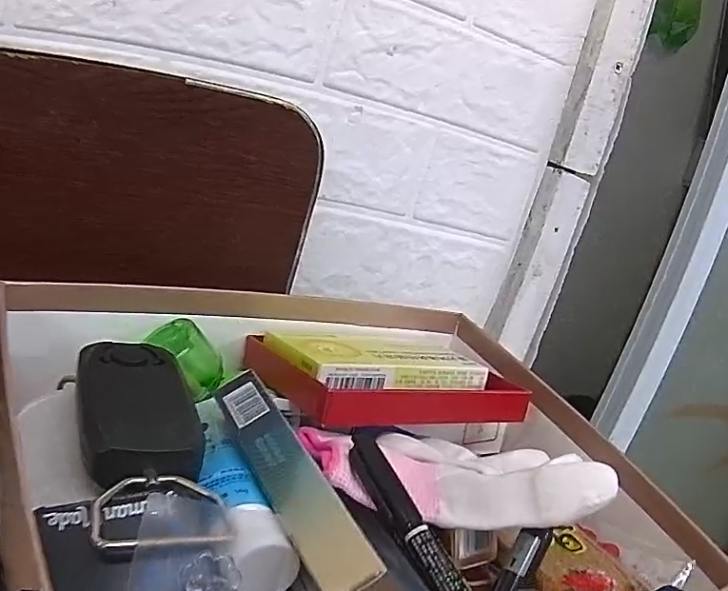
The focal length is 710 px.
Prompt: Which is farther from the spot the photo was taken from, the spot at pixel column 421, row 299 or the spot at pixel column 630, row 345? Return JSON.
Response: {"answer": "spot at pixel column 630, row 345"}

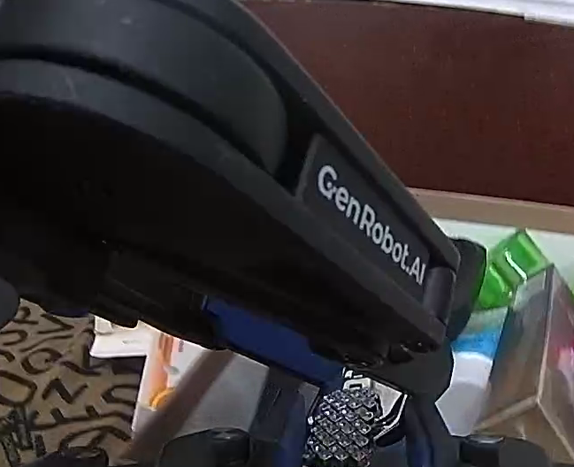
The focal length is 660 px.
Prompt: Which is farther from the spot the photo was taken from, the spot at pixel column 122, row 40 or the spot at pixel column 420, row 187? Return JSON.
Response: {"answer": "spot at pixel column 420, row 187"}

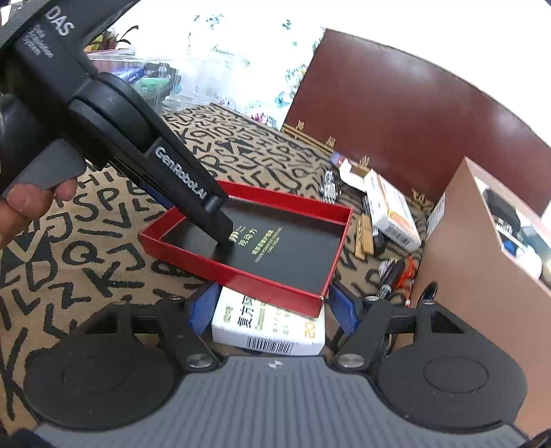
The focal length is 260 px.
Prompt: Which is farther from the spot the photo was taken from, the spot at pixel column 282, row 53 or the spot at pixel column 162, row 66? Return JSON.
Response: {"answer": "spot at pixel column 282, row 53"}

